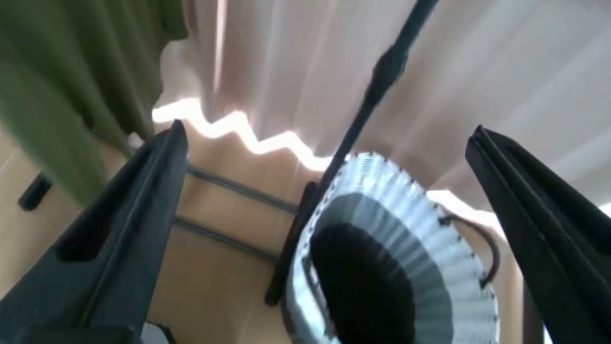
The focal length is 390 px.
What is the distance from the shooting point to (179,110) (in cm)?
122.6

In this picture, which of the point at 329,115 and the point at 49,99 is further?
the point at 329,115

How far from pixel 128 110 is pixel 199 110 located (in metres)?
0.459

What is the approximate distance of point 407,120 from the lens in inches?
42.33

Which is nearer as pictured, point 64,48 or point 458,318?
point 64,48

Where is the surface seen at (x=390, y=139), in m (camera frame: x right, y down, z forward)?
(0.260, -0.099, 1.162)

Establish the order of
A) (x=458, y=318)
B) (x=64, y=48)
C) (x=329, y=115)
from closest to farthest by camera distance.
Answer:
(x=64, y=48), (x=458, y=318), (x=329, y=115)

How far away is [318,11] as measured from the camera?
788mm

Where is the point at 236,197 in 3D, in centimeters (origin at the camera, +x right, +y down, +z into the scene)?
(-20.5, 7.6, 116.1)

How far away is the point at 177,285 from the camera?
104.3 centimetres

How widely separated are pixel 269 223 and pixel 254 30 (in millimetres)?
554

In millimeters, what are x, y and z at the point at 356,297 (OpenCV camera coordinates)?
(140, 339, 1057)

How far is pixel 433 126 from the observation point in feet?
3.546

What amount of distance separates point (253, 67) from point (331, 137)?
1.159ft

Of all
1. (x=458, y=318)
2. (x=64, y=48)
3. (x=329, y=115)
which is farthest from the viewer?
(x=329, y=115)

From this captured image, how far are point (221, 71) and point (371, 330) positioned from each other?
31.53 inches

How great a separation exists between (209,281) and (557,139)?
98.4 centimetres

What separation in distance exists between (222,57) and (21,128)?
1.818ft

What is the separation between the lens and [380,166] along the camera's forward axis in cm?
85.8

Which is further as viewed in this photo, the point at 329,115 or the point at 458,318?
the point at 329,115

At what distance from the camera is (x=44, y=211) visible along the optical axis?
1.045 meters

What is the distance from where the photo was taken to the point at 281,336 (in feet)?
3.436

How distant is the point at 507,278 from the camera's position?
1202 millimetres
